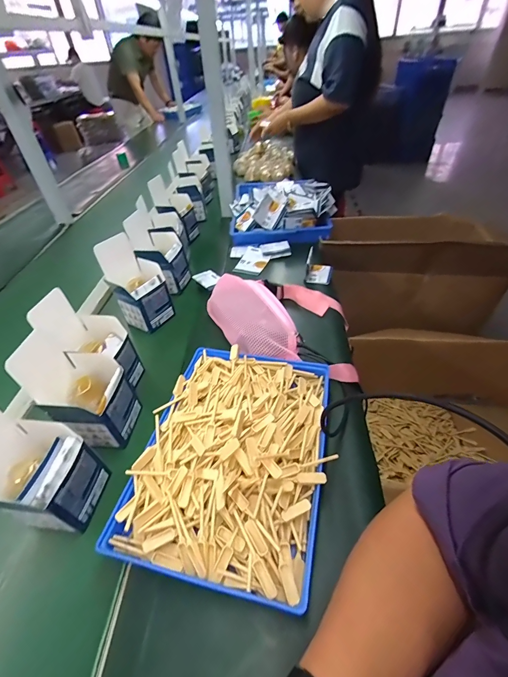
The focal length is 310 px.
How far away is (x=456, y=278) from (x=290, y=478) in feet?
2.957

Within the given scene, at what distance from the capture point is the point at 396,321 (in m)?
1.150

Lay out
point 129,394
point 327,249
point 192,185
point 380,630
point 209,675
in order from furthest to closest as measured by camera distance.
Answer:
point 192,185, point 327,249, point 129,394, point 209,675, point 380,630

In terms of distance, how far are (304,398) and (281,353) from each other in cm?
9.1

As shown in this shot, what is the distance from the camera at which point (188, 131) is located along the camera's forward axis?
8.091ft

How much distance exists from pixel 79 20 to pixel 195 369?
87.2 cm

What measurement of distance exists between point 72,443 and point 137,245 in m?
0.498

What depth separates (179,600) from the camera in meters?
0.371

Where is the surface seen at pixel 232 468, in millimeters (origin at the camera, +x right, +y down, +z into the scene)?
(-26, 162, 391)

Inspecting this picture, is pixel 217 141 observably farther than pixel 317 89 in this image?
No

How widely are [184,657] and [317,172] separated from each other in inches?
61.05

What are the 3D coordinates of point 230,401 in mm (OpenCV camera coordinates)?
(-35, 93, 464)

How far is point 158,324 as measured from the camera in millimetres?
688

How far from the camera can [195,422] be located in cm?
44.4

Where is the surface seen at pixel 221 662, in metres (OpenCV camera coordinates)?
(-0.036, 0.354, 0.343)

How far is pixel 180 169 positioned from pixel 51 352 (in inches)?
37.38

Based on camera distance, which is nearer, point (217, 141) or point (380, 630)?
point (380, 630)

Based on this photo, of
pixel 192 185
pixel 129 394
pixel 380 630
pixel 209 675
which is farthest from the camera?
pixel 192 185

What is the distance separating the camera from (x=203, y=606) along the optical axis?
14.72 inches

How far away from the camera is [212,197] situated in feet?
3.968

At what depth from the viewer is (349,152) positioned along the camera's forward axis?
1.230 m

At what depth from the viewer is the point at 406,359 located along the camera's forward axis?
2.968 ft
